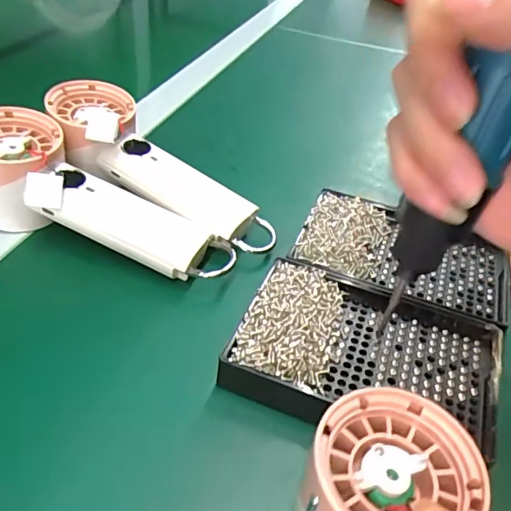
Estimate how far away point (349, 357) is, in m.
0.26
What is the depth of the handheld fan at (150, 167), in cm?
35.3
